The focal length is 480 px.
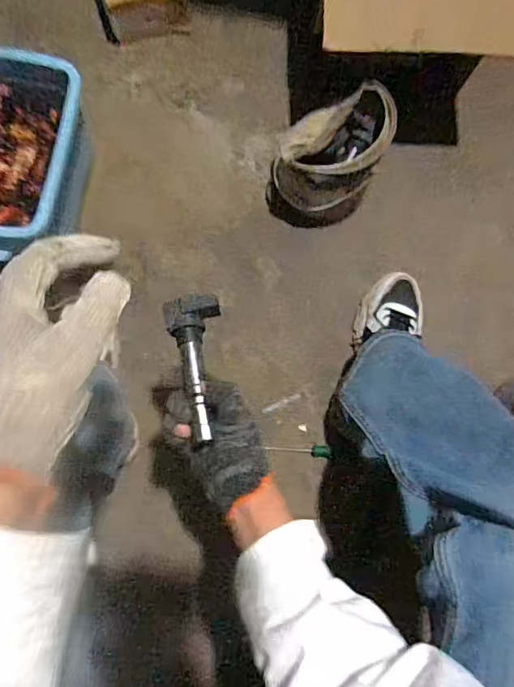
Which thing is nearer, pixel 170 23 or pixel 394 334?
pixel 394 334

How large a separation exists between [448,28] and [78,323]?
2.036ft

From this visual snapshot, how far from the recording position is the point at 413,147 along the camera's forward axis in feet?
2.616

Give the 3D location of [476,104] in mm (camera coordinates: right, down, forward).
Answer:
(359, -391, 788)

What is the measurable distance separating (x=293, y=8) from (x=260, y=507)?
81.9 centimetres

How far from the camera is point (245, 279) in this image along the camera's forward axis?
77.3 cm

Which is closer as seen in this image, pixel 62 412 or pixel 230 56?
pixel 62 412

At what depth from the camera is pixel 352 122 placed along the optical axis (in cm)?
71.6

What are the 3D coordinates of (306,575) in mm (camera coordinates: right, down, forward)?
(41, 192, 400)

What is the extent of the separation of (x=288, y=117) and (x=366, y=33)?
22.9 cm

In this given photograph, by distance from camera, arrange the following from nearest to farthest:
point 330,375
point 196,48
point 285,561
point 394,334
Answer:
1. point 285,561
2. point 394,334
3. point 330,375
4. point 196,48

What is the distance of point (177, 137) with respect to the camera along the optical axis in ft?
2.670

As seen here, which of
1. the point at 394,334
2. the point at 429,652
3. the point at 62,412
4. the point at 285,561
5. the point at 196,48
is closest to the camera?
the point at 62,412

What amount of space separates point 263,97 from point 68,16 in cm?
36.4

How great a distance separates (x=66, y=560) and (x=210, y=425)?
18.7 cm

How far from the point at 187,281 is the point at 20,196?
26.4 centimetres

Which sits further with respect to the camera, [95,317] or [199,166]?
[199,166]

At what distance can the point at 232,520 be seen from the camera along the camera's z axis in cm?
41.4

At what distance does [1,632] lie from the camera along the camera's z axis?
0.234m

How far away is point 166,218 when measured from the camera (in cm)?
79.4

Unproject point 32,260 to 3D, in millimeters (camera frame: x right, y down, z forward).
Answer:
(-122, -45, 262)

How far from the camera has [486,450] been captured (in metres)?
0.418

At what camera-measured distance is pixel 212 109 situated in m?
0.822
